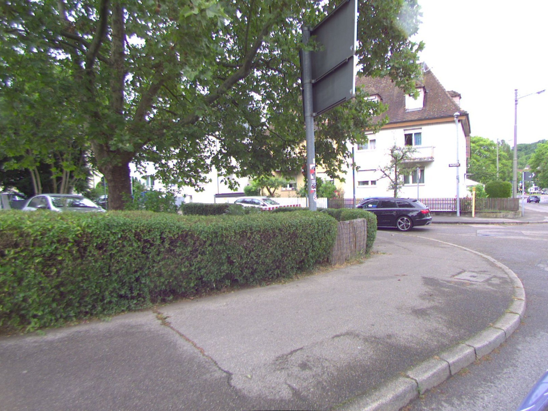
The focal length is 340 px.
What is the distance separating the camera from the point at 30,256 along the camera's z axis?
10.8 feet

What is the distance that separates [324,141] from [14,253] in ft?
26.1

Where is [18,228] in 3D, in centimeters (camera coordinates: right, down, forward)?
(-240, 21, 329)

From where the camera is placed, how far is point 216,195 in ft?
103

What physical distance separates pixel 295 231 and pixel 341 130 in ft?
14.3

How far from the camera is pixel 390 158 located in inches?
1045

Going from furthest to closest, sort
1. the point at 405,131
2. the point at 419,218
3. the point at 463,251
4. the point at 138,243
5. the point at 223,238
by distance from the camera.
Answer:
the point at 405,131, the point at 419,218, the point at 463,251, the point at 223,238, the point at 138,243

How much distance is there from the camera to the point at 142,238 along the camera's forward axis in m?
3.89

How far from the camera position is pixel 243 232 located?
4826 mm

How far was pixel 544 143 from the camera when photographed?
76.9 m

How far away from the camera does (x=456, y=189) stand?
2428 cm

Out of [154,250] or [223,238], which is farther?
[223,238]

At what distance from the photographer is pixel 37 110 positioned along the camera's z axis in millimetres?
7716

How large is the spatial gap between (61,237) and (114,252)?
0.52 m

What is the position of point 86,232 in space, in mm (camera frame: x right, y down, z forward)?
(-1887, 259, 3505)

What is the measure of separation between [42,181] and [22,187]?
2052 mm

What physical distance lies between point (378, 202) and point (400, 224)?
137 cm

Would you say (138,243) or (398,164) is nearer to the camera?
(138,243)

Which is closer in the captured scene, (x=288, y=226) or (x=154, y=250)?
(x=154, y=250)

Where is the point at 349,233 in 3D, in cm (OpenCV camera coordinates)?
(160, 57, 713)

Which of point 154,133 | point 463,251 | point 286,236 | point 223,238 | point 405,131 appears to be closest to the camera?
point 223,238

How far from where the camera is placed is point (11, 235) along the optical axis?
326 centimetres

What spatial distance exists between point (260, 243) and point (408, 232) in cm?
1092
